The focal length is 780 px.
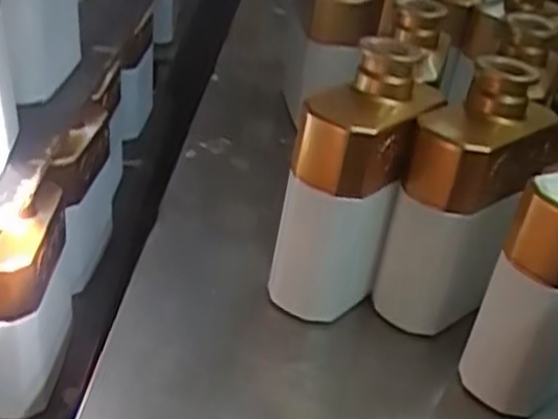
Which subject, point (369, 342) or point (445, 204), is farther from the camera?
point (369, 342)

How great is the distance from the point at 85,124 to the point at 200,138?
9.0 cm

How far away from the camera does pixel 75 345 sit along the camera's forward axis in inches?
24.24

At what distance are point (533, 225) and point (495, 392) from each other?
0.359ft

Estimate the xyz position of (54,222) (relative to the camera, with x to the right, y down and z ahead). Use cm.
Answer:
(-15.6, 0.9, 55.1)

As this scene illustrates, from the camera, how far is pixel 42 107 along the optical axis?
556 millimetres

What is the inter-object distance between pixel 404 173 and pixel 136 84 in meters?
0.54

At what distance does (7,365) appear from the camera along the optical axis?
0.53 metres

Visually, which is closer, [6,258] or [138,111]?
[6,258]

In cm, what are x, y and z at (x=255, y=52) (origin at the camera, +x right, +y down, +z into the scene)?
(-2.3, -15.5, 77.7)

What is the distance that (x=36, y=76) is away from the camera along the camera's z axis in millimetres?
560

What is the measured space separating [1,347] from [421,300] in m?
0.29

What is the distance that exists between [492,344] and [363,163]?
12.0 cm

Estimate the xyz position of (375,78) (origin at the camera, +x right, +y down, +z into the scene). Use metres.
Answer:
(0.047, -0.064, 0.378)

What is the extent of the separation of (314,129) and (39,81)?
256mm

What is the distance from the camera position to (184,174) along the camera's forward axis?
2.001ft

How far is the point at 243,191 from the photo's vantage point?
1.945 feet

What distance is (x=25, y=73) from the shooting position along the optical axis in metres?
0.54

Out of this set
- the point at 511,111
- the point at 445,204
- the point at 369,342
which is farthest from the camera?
the point at 369,342

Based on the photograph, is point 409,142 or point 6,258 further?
point 6,258

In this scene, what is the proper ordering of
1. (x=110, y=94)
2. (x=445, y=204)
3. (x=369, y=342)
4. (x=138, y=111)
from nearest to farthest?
(x=445, y=204)
(x=369, y=342)
(x=110, y=94)
(x=138, y=111)

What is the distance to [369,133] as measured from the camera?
0.38 meters

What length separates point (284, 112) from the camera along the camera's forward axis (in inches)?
27.30
